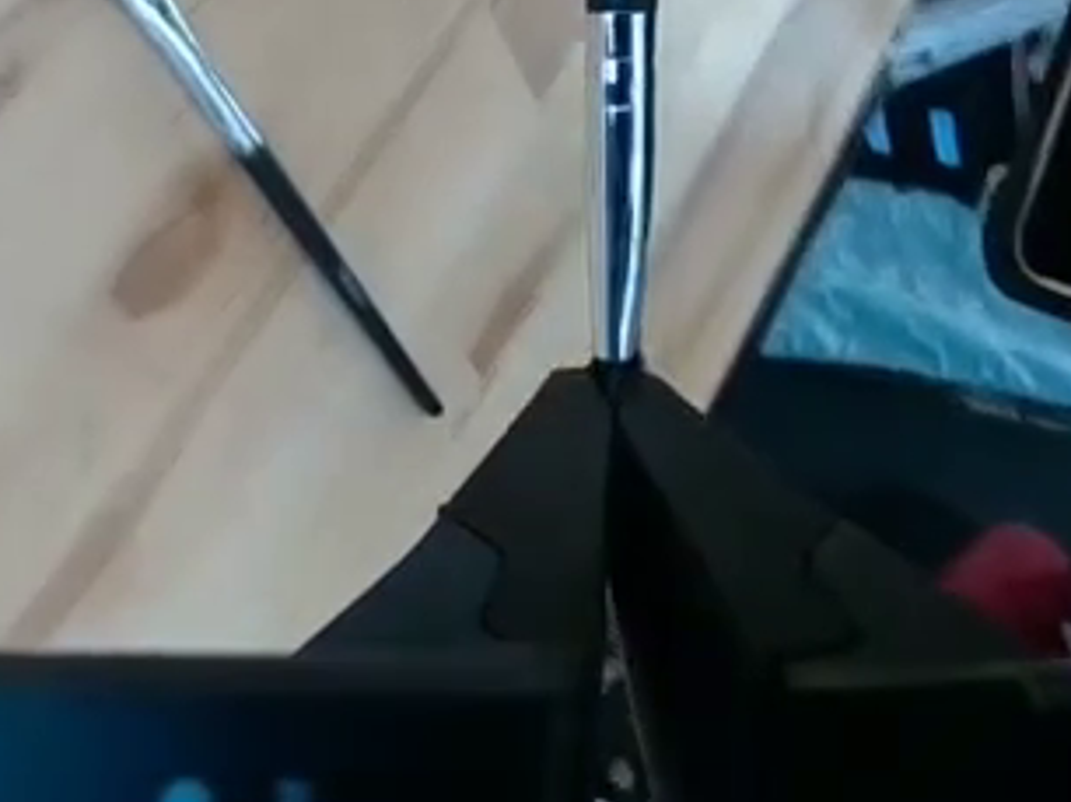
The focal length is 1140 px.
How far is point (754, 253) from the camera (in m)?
0.449
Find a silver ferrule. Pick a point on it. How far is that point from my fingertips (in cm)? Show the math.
Where the fingertips would meet: at (620, 435), depth ≈ 11.0 cm
Silver ferrule: at (621, 54), depth ≈ 9.4 cm
Forward = object depth − fingertip depth = 9.4 − 11.0 = -1.6 cm
Right of the fingertips ≈ -0.1 cm
Down from the fingertips ≈ -3.4 cm
Total distance = √(forward² + right² + down²) = √((-1.6)² + (-0.1)² + (-3.4)²) = 3.8 cm
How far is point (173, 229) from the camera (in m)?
0.221
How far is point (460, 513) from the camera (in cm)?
7.5
